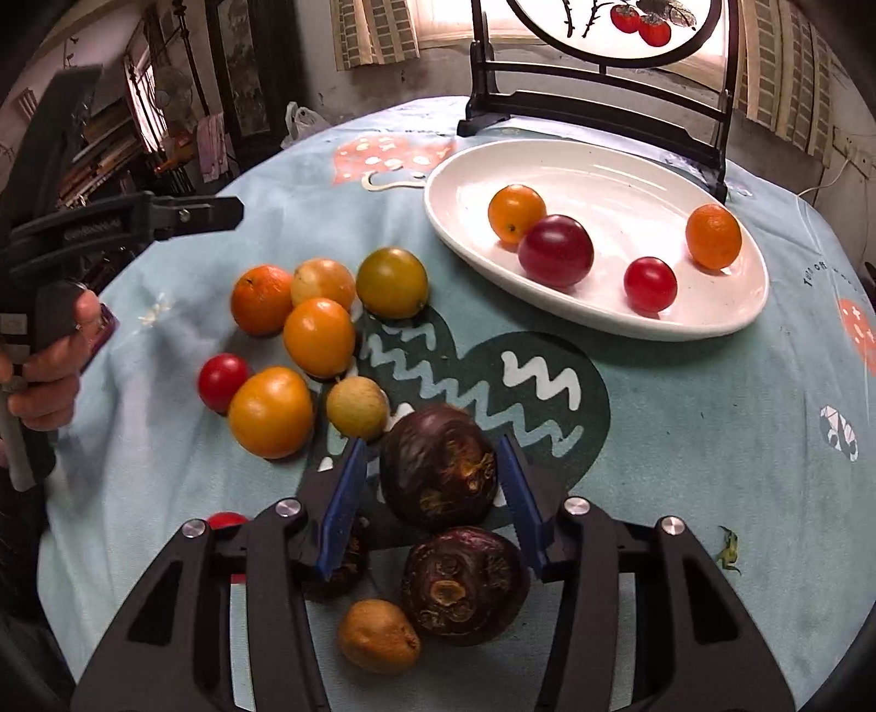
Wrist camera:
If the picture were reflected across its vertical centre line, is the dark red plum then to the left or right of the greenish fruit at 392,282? left
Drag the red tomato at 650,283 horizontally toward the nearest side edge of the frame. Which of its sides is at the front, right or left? right
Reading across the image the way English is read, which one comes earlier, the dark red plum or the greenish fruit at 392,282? the greenish fruit
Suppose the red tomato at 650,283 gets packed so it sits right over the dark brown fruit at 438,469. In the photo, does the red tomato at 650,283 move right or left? left
